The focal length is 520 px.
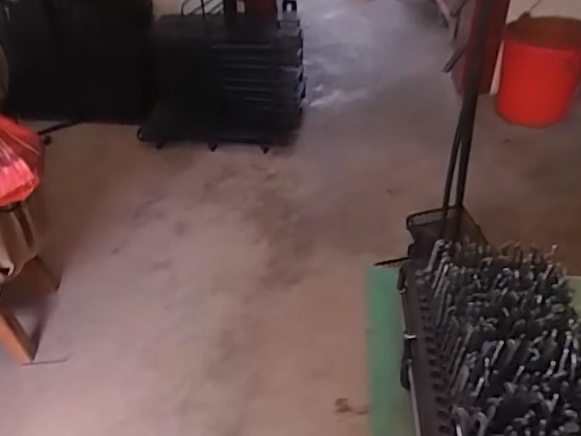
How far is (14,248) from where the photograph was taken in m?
1.270

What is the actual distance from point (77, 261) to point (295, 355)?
2.606ft

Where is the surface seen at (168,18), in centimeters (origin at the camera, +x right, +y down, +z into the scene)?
(-55.8, -91.2, 235.0)

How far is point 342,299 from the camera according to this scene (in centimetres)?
150.8

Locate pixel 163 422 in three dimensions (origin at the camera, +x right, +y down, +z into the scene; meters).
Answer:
(-0.281, 0.453, 1.138)

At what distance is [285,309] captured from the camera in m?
1.478

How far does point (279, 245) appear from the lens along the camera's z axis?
164.7cm

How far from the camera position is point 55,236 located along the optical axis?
1.704m

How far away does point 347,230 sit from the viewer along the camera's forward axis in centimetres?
160.3

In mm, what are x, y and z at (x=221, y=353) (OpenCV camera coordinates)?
(-173, 340, 1293)

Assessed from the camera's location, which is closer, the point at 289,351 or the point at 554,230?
the point at 289,351

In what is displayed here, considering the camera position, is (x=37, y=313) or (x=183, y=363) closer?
(x=183, y=363)

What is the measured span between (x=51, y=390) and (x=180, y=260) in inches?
21.12

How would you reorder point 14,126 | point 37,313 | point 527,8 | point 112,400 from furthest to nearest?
point 527,8 → point 37,313 → point 112,400 → point 14,126

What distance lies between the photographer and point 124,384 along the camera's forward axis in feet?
4.024

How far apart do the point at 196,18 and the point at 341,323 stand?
1.579 meters

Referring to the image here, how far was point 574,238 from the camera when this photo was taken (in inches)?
68.39

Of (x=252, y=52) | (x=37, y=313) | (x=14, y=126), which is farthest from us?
(x=252, y=52)

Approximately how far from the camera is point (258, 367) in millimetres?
1257

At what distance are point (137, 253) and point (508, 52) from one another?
5.973 ft

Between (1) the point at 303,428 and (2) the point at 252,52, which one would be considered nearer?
(1) the point at 303,428

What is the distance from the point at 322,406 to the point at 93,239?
1.008 m

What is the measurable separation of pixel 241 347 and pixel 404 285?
84.8 centimetres
